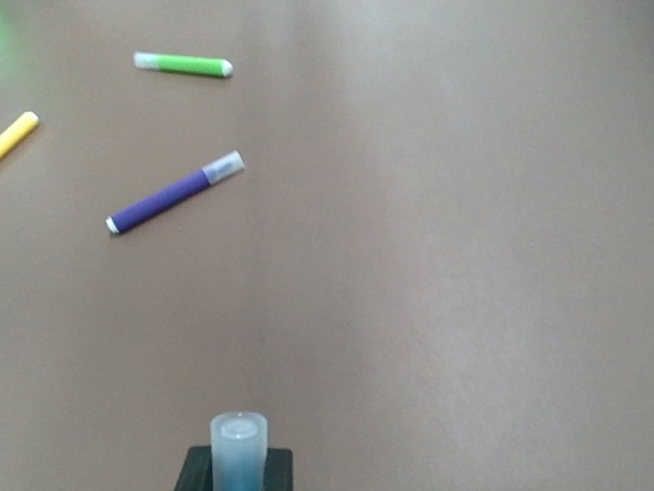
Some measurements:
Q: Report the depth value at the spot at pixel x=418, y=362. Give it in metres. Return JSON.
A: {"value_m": 0.355}
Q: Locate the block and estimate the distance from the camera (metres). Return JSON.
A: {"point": null, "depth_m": null}
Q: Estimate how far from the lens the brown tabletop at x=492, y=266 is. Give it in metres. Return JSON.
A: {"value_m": 0.392}
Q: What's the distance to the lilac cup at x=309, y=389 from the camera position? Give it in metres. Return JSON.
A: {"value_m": null}
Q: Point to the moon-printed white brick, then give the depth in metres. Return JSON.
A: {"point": null, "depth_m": null}
